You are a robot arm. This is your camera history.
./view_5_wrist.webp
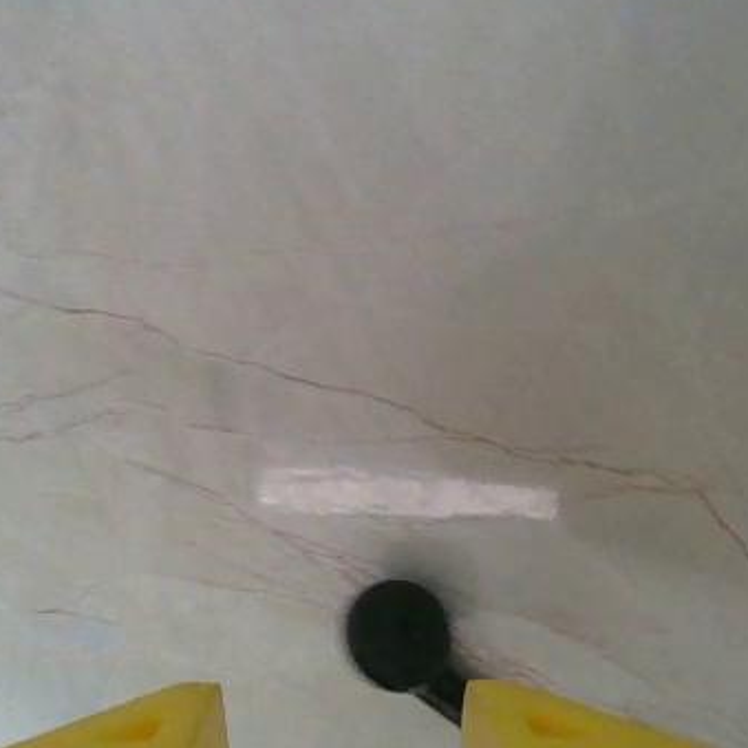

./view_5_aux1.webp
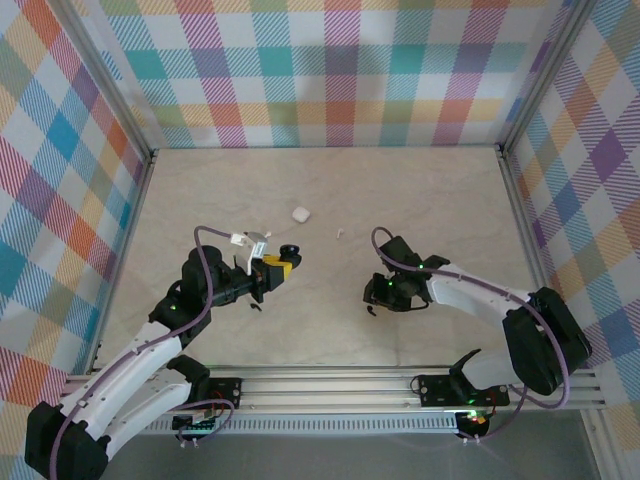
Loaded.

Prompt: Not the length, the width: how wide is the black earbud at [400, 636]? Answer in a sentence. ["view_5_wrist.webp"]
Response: I'd put it at 0.6 inches.

